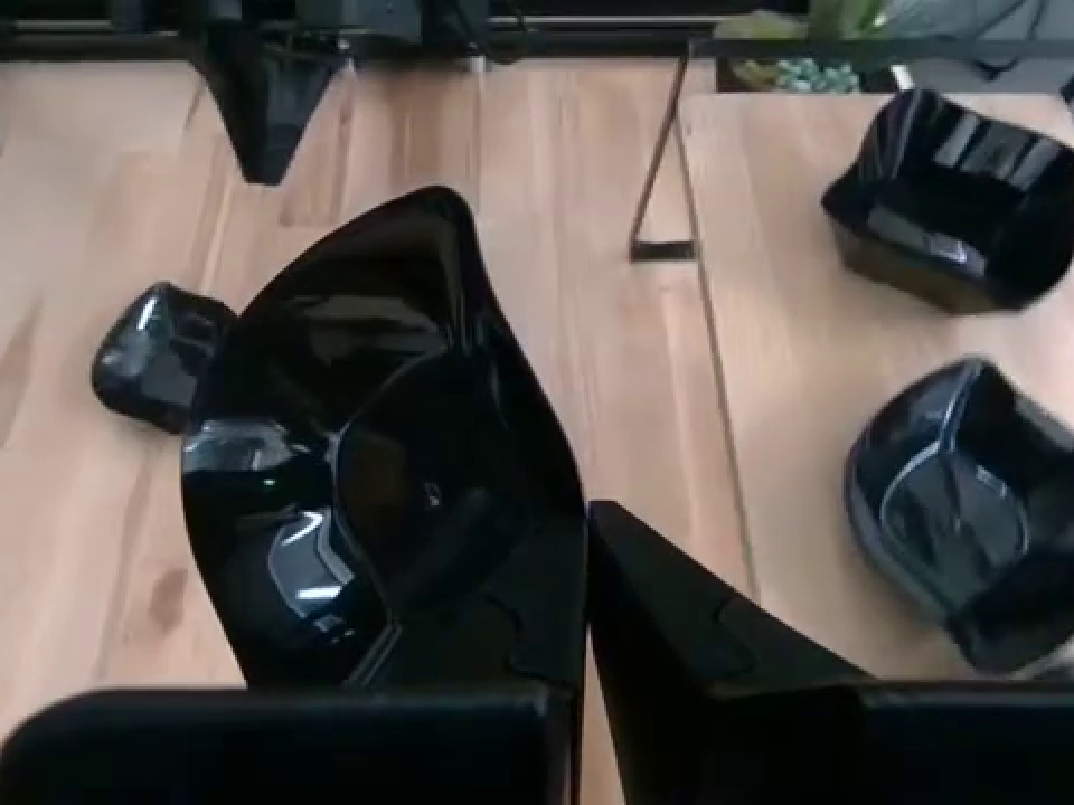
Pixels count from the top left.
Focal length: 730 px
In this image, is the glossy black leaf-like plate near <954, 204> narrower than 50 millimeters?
No.

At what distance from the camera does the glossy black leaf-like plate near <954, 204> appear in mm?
About 288 millimeters.

